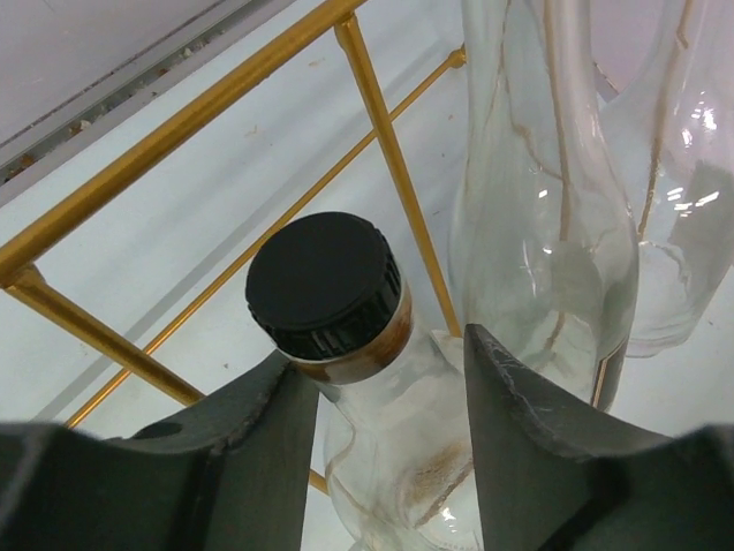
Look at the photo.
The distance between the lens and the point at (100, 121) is 315 millimetres.
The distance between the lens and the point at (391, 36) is 339 millimetres.
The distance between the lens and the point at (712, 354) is 379 millimetres.
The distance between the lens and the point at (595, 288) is 183 millimetres.
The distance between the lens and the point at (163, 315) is 288 millimetres.
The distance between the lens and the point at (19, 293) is 93 millimetres.
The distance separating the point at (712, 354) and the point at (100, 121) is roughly 476 millimetres.
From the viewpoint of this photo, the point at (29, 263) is 93 millimetres away.
